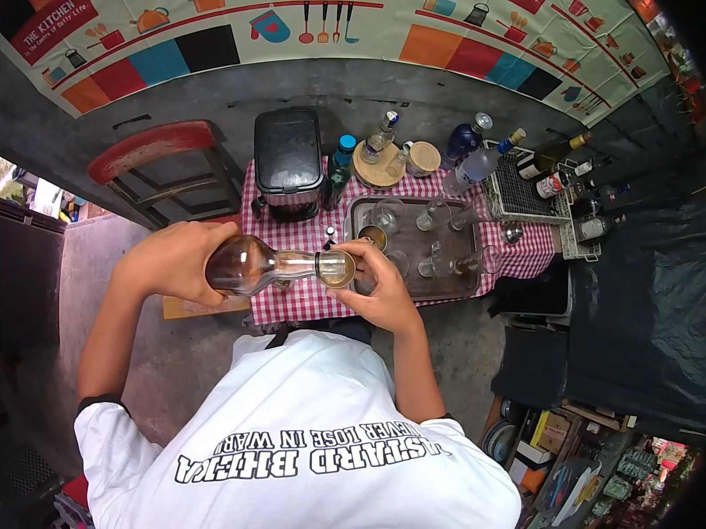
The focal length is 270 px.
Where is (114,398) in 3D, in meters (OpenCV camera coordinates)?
(-0.313, 0.182, 0.223)

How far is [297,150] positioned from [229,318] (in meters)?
1.009

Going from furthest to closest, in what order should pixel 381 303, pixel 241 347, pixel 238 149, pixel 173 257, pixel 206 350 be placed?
pixel 206 350
pixel 238 149
pixel 241 347
pixel 381 303
pixel 173 257

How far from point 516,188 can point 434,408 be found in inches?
31.70

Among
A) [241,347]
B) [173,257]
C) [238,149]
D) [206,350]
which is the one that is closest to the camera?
[173,257]

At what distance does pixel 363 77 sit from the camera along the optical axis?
1.559ft

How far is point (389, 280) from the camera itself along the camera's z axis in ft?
1.048

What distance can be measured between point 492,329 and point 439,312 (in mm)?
429

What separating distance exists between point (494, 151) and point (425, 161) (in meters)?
0.210

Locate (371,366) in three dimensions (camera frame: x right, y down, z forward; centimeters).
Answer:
(3.5, 18.5, 47.1)

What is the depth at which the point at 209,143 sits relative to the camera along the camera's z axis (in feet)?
1.933

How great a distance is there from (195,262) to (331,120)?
542mm

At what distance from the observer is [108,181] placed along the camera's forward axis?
20.65 inches

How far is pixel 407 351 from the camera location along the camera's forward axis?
0.351 m

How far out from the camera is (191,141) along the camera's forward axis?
0.557 metres

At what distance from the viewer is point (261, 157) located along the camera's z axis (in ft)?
1.566

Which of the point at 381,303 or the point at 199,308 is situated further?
the point at 199,308

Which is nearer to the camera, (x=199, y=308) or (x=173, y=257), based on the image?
(x=173, y=257)

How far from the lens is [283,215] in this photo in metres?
0.702

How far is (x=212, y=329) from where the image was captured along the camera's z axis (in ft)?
4.044

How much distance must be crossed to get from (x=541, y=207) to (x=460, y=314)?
0.821m

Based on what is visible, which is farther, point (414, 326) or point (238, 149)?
point (238, 149)

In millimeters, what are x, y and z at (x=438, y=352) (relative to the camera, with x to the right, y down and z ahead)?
(502, 504, 1457)
